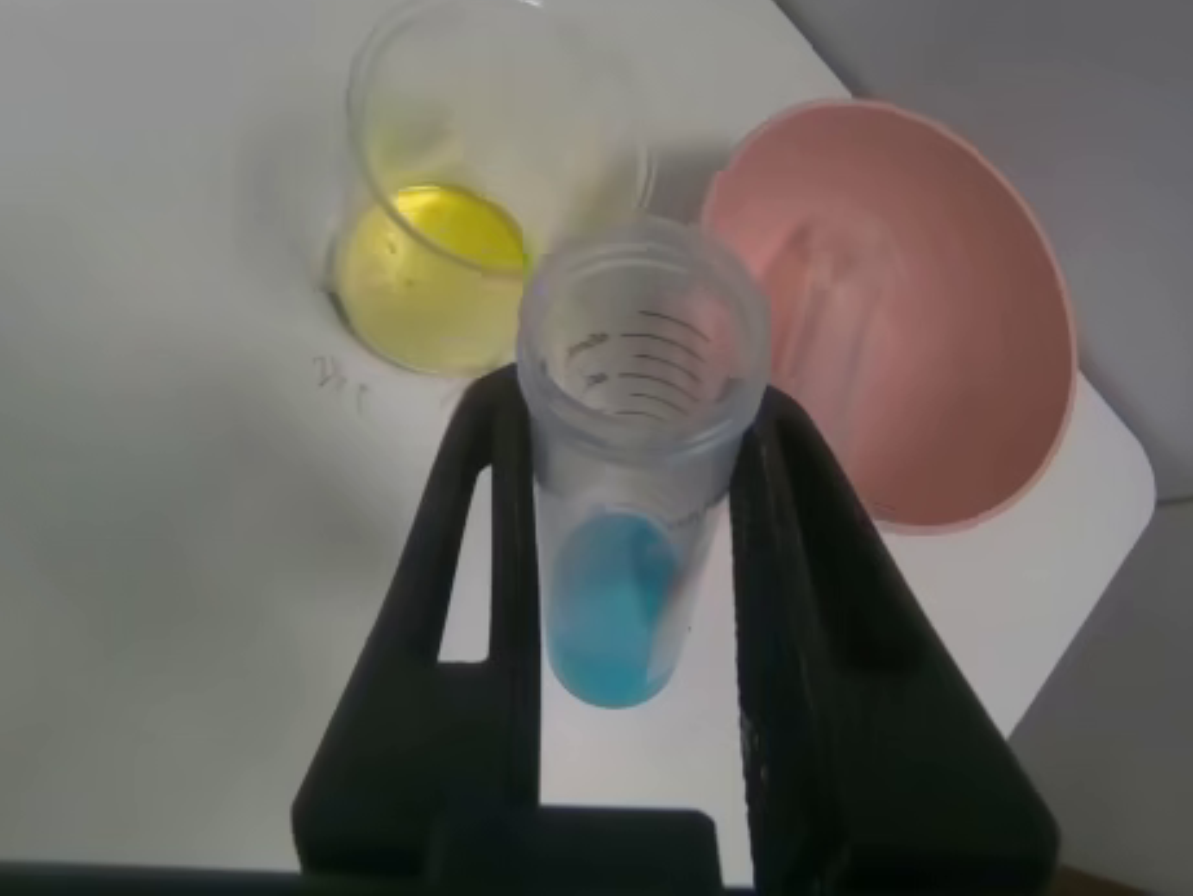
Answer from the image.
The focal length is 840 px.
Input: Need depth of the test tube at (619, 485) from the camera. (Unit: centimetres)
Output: Its depth is about 11.1 cm.
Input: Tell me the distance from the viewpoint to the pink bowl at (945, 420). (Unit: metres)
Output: I'd estimate 0.323 m.
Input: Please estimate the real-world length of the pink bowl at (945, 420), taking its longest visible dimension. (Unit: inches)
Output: About 5.9 in.
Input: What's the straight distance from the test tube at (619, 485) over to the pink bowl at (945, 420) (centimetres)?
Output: 25.5 cm
